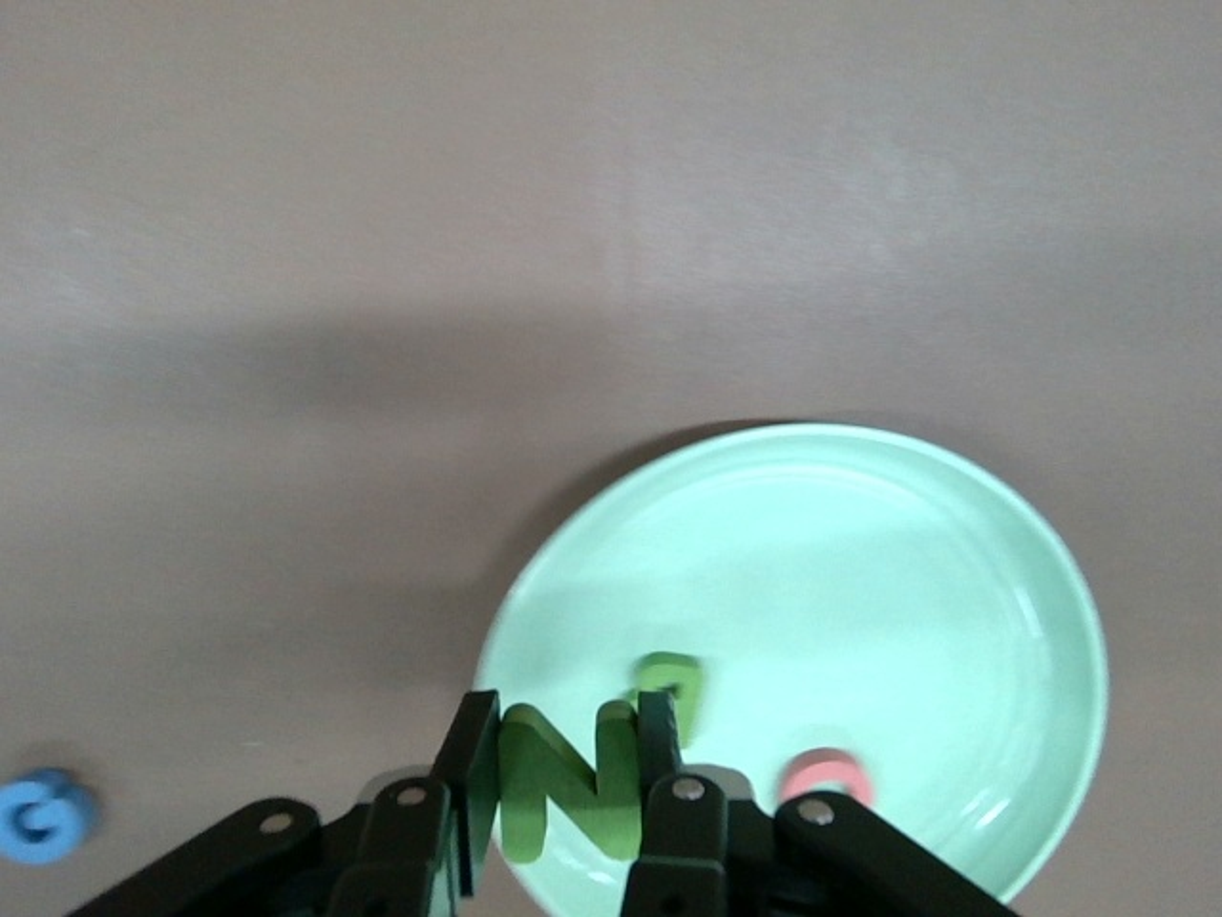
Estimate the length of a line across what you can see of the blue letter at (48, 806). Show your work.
True size ≈ 3.3 cm
Opposite edges: (48, 768), (48, 862)
Size in pixels = 862 − 768 = 94 px
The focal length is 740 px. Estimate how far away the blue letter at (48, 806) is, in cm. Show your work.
Distance = focal length × true size / size in pixels = 740 × 3.3 / 94 = 26.0 cm
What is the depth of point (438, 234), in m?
0.220
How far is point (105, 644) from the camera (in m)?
0.243
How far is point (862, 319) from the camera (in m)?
0.228
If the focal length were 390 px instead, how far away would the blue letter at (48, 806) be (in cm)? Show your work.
Distance = focal length × true size / size in pixels = 390 × 3.3 / 94 = 13.7 cm
